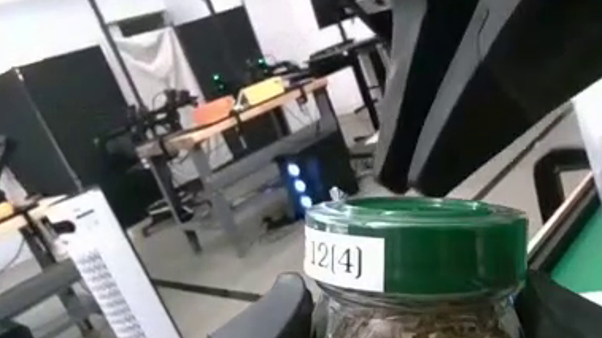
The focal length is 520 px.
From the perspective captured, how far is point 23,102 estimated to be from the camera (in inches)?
145.83

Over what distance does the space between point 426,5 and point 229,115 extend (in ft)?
10.592

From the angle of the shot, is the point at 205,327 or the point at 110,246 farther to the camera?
the point at 205,327

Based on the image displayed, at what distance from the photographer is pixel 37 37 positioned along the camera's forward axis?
4.283 m

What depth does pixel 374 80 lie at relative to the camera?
15.728 feet

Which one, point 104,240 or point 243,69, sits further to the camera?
point 243,69

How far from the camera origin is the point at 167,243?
4232mm

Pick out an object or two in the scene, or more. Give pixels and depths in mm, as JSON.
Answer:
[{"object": "dark green jar", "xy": [416, 326], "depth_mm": 84}]

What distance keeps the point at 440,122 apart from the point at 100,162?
4001 millimetres

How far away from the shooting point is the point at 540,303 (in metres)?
0.083

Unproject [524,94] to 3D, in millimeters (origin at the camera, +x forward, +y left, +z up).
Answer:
(134, -61, 20)

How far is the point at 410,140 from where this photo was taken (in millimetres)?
150

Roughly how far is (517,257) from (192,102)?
11.426ft

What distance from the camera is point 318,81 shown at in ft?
12.356

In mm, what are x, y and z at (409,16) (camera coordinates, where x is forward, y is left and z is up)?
(165, -35, 48)

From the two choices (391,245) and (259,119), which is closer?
(391,245)

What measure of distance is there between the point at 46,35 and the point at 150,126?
1.509 metres

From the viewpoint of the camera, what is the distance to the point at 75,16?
14.607 ft
